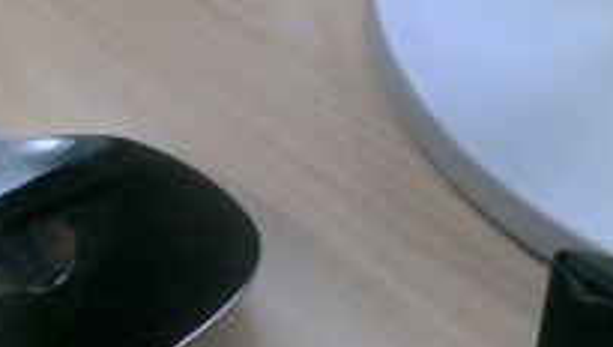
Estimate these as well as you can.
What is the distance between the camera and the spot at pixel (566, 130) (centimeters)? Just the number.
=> 17.8
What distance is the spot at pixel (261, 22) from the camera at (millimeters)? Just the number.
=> 208
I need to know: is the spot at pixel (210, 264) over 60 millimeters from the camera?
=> yes
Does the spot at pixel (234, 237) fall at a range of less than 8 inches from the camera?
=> yes
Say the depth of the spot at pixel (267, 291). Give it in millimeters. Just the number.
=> 157
